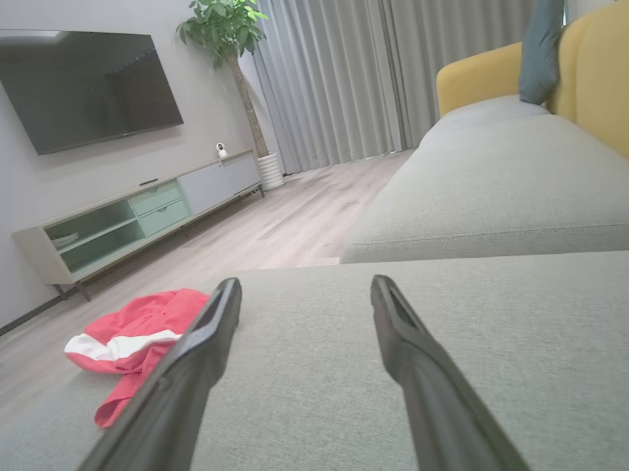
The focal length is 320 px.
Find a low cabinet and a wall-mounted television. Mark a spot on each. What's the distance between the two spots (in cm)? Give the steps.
Low cabinet: pixel (144, 216), depth ≈ 218.3 cm
Wall-mounted television: pixel (79, 85), depth ≈ 206.5 cm
Gap in the image plane ≈ 93.9 cm
Depth gap = 218.3 - 206.5 = 11.8 cm
Total distance = √(gap in the image plane² + depth gap²) = √(93.9² + 11.8²) = 94.6 cm
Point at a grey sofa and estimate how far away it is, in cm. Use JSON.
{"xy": [505, 189], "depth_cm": 59.2}
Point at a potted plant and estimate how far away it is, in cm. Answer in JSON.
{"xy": [223, 26], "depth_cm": 291.0}
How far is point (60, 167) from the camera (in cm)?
202.3
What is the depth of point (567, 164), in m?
0.633
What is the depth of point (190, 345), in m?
0.081
